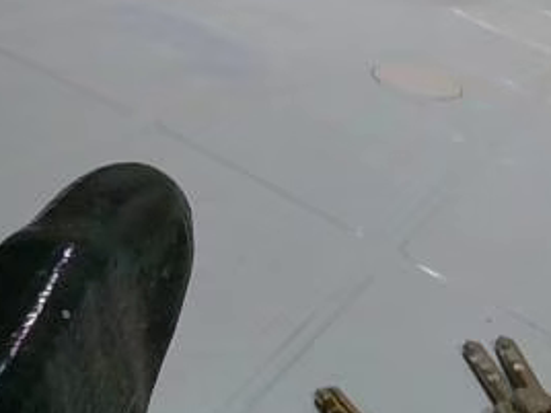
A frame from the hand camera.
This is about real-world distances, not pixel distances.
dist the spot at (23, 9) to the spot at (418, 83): 8 inches
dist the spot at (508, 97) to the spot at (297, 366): 11 inches
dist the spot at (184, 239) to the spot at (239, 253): 6 inches
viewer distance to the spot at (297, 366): 8 inches
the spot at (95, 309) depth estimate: 3 inches
